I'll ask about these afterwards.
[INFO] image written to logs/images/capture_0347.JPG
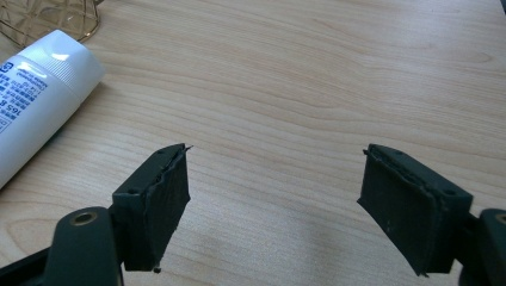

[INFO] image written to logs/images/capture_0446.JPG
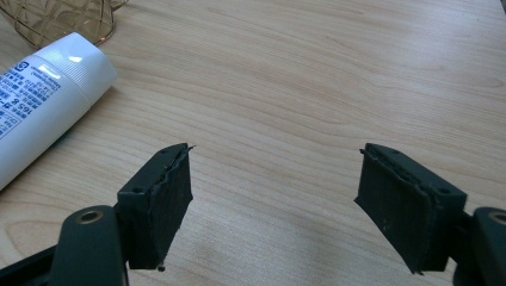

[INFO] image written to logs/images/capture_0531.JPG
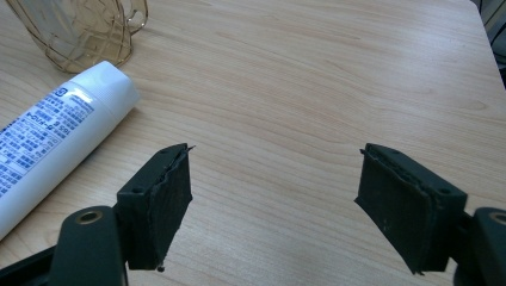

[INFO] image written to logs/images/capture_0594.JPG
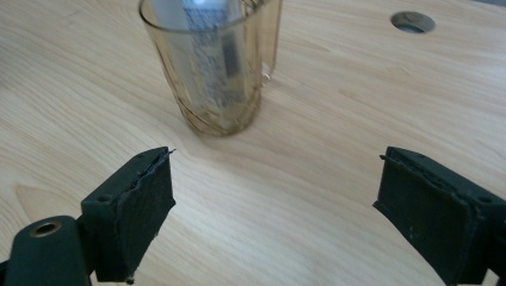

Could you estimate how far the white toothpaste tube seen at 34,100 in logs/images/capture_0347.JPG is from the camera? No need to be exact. 13 cm
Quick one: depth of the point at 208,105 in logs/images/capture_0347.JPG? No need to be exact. 17 cm
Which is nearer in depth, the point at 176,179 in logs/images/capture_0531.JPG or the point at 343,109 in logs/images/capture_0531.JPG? the point at 176,179 in logs/images/capture_0531.JPG
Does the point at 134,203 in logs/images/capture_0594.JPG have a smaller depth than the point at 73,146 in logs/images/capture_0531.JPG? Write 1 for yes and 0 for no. 1
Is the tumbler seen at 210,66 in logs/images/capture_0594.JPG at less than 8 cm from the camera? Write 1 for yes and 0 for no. 0
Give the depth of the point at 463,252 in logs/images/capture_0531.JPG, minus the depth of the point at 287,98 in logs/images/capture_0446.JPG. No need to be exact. -12 cm
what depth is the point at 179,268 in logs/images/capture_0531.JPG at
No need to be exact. 13 cm
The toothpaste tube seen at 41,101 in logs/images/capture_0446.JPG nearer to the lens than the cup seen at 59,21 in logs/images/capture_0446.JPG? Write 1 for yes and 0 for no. 1
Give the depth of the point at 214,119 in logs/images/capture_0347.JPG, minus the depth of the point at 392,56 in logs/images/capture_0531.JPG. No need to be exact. -9 cm
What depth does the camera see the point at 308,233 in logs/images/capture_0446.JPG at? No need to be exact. 13 cm
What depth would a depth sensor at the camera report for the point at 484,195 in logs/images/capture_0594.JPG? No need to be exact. 6 cm
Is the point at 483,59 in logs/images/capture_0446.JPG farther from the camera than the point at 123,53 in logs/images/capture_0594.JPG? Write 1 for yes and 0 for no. 0
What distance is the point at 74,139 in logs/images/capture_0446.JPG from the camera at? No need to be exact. 15 cm
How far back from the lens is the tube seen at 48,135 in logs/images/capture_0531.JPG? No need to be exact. 14 cm
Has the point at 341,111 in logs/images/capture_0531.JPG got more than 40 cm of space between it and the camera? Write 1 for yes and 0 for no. 0
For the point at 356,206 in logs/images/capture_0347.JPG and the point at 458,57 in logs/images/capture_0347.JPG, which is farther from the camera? the point at 458,57 in logs/images/capture_0347.JPG
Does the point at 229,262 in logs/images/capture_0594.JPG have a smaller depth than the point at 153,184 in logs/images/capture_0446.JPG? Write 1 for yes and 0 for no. 0
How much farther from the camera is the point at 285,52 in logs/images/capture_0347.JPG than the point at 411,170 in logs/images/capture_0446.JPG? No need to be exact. 13 cm
